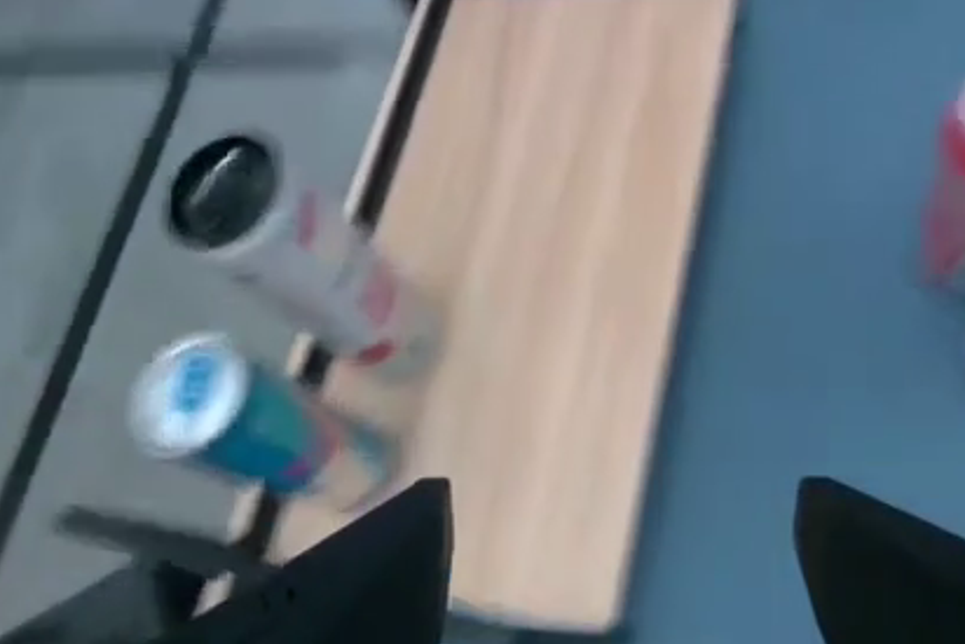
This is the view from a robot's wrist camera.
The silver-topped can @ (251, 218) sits thirty centimetres from the camera.
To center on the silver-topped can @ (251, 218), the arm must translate left.
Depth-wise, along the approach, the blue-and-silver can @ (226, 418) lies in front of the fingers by eighteen centimetres.
